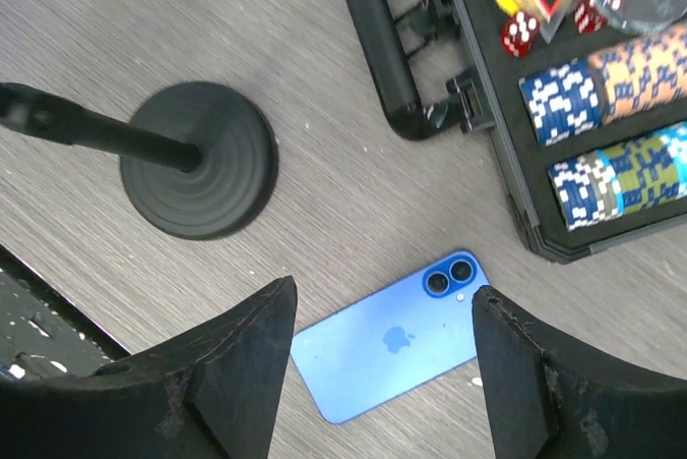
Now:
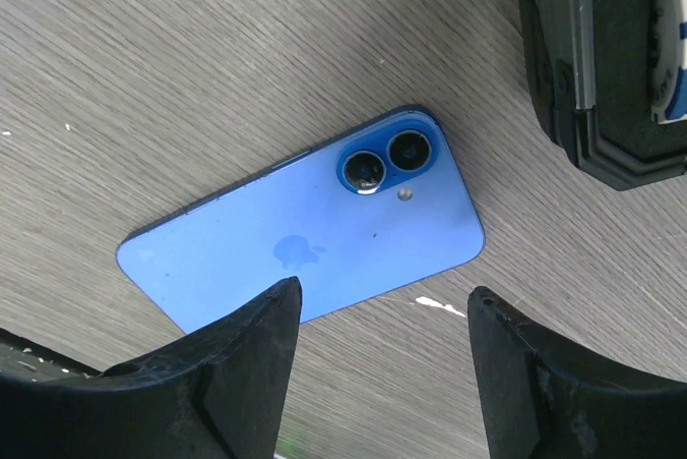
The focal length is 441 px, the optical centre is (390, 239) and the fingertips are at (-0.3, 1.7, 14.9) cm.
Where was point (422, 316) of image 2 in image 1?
[478, 396]
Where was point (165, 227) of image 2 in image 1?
[320, 323]
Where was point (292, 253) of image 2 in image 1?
[394, 340]
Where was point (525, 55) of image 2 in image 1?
[512, 218]
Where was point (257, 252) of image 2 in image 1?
[373, 339]
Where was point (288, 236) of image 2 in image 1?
[392, 328]
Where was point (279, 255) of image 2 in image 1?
[386, 341]
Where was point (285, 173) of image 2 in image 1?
[394, 287]
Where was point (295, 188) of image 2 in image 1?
[399, 296]
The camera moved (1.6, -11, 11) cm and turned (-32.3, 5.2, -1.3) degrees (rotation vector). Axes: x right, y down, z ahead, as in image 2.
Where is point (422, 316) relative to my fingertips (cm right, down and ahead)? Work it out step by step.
In image 1: (478, 396)
Lens distortion: small
Without the rotation = (478, 396) rotated by (32.3, -5.2, 1.3) degrees = (433, 141)
Parallax in y = 141 − 316 = -175 px
Pixels from centre = 141 − 239 = -98 px
Depth = (focal length × move down − pixels from centre × move ahead) ÷ parallax = (441 × (-11) − (-98) × 11) ÷ (-175) = (-4851 − (-1078)) ÷ (-175) = -3773 ÷ (-175) = 21.6 cm
Right of the camera = (x − centre x) × depth ÷ focal length = (422 − 390) × 21.6 ÷ 441 = 1.6 cm
Down from the camera = (y − centre y) × depth ÷ focal length = (316 − 239) × 21.6 ÷ 441 = 3.8 cm
Offset = (right, down, depth) − fingertips = (1.6, 3.8, 21.6) − (-0.3, 1.7, 14.9) = (1.9, 2.1, 6.7) cm
Between the fingers? no
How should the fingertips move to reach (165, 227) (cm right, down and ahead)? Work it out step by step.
In image 1: (320, 323)
Lens distortion: small
Without the rotation = (320, 323) rotated by (32.3, -5.2, 1.3) degrees = (273, 62)
Parallax in y = 62 − 227 = -165 px
Pixels from centre = 62 − 239 = -177 px
Depth = (focal length × move down − pixels from centre × move ahead) ÷ parallax = (441 × (-11) − (-177) × 11) ÷ (-165) = (-4851 − (-1947)) ÷ (-165) = -2904 ÷ (-165) = 17.6 cm
Right of the camera = (x − centre x) × depth ÷ focal length = (165 − 390) × 17.6 ÷ 441 = -9.0 cm
Down from the camera = (y − centre y) × depth ÷ focal length = (227 − 239) × 17.6 ÷ 441 = -0.5 cm
Offset = (right, down, depth) − fingertips = (-9.0, -0.5, 17.6) − (-0.3, 1.7, 14.9) = (-8.7, -2.2, 2.7) cm
Between the fingers? no
